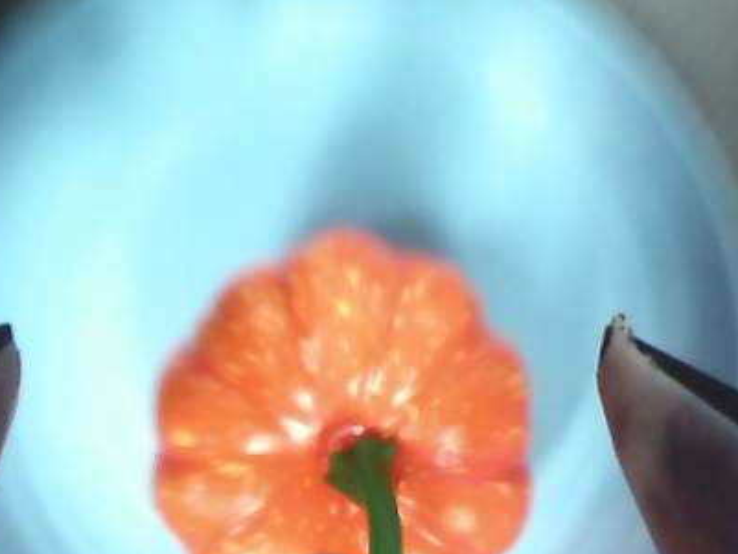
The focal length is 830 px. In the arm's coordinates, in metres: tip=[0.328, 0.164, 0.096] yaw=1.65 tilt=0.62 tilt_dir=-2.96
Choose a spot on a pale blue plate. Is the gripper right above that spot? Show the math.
Pale blue plate: pixel (260, 80)
Spot straight below the gripper: (318, 353)
Error right in the image ~ -0.019 m
Error up in the image ~ 0.074 m
Image right, in the arm's axes = (cos(yaw), sin(yaw)) = (cos(1.65), sin(1.65)) = (-0.079, 0.997)
Image up, in the arm's axes = (-sin(yaw), cos(yaw)) = (-0.997, -0.079)
Move = error right * image right + error up * image up = -0.019 * (-0.079, 0.997) + 0.074 * (-0.997, -0.079) = (-0.072, -0.025) m
Target = tip + move = (0.328, 0.164) + (-0.072, -0.025) = (0.256, 0.139) m
Distance to move = sqrt((-0.072)**2 + (-0.025)**2) = 0.076 m
Lined up (within 0.02 m)? 0.076 >= 0.02, so no
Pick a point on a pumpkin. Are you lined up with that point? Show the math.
Pumpkin: pixel (341, 422)
Spot straight below the gripper: (318, 353)
Error right in the image ~ 0.004 m
Error up in the image ~ -0.012 m
Image right, in the arm's axes = (cos(yaw), sin(yaw)) = (cos(1.65), sin(1.65)) = (-0.079, 0.997)
Image up, in the arm's axes = (-sin(yaw), cos(yaw)) = (-0.997, -0.079)
Move = error right * image right + error up * image up = 0.004 * (-0.079, 0.997) + (-0.012) * (-0.997, -0.079) = (0.012, 0.005) m
Target = tip + move = (0.328, 0.164) + (0.012, 0.005) = (0.340, 0.169) m
Distance to move = sqrt(0.012**2 + 0.005**2) = 0.013 m
Lined up (within 0.02 m)? 0.013 < 0.02, so yes
